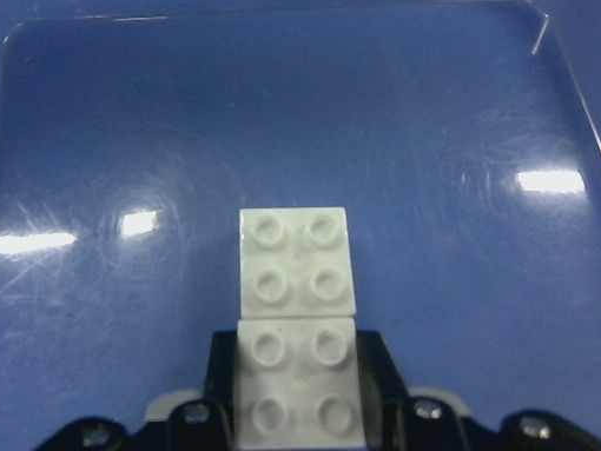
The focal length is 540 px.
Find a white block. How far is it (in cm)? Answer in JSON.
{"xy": [296, 274], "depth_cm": 15.5}
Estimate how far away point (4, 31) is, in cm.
20.9
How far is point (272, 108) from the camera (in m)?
0.203
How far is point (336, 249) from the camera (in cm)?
15.9
